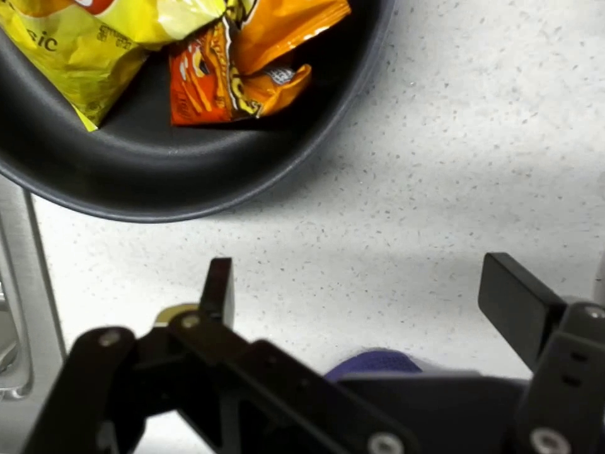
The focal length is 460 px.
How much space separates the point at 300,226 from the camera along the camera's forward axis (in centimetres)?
32.1

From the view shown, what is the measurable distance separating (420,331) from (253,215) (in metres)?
0.148

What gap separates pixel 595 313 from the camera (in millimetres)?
122

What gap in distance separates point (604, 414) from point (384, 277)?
9.71 inches

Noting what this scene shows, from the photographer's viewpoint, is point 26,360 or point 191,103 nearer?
point 191,103

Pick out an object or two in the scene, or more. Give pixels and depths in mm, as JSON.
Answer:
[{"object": "crumpled purple cloth", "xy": [375, 360], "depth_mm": 346}]

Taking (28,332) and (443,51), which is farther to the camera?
(28,332)

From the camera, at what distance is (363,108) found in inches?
11.29

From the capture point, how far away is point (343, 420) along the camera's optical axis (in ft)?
0.249

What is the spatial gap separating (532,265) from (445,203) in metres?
0.071

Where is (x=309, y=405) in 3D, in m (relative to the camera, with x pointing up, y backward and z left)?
(-0.031, -0.081, -0.001)

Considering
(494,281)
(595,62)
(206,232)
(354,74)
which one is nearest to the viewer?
(494,281)

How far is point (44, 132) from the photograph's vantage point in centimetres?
28.7

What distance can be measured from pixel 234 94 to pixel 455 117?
140mm

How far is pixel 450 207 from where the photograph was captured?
305mm

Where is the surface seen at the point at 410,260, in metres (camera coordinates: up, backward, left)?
(-0.023, -0.322, -0.073)

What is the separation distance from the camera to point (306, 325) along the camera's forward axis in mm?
352

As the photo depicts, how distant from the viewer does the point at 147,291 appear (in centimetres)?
35.7
